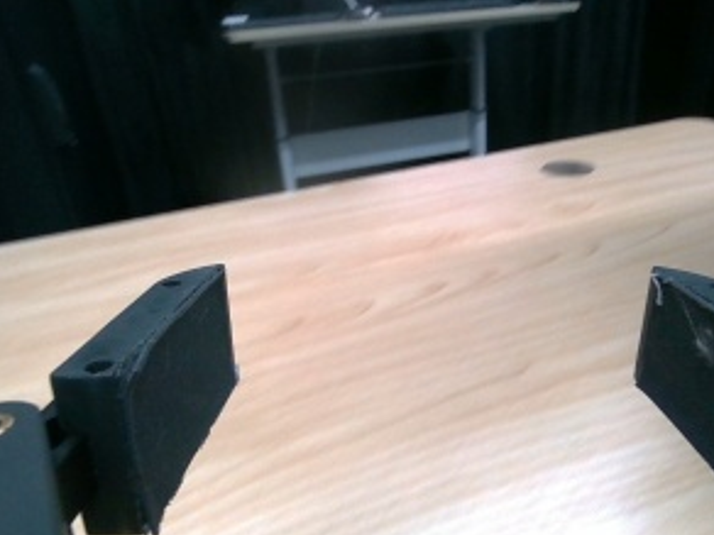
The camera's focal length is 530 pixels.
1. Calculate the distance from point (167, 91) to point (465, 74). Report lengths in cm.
108.5 cm
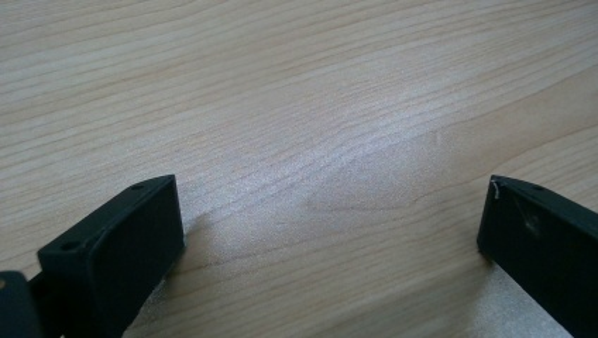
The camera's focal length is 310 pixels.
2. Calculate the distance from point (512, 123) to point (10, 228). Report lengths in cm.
18.1 cm
